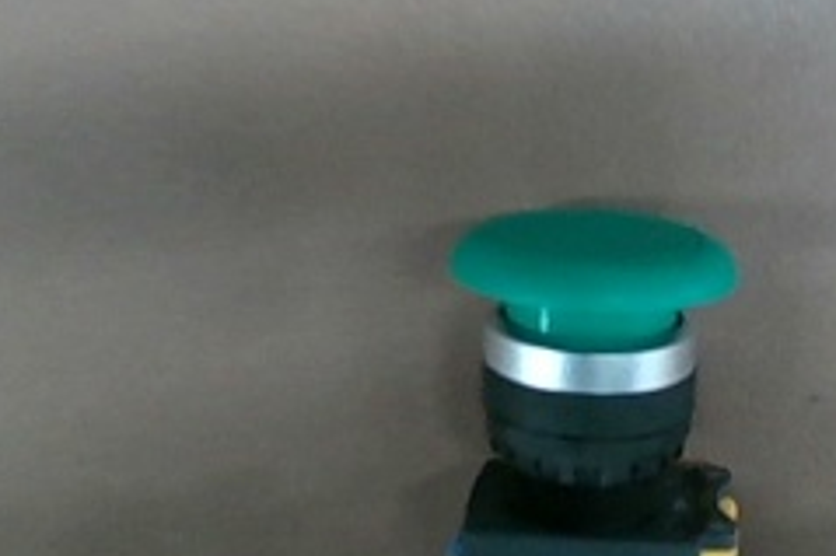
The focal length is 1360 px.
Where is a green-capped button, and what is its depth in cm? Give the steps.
Position in the image: (575, 278)
Edge pixels: (459, 279), (736, 279)
Size in pixels = 736 - 459 = 277 px
Real size: about 3.6 cm
Distance from the camera = focal length * real size / size in pixels = 1360 * 3.6 / 277 = 17.7 cm
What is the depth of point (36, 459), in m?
0.204
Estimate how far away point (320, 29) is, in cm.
19.5
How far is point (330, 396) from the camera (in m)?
0.201
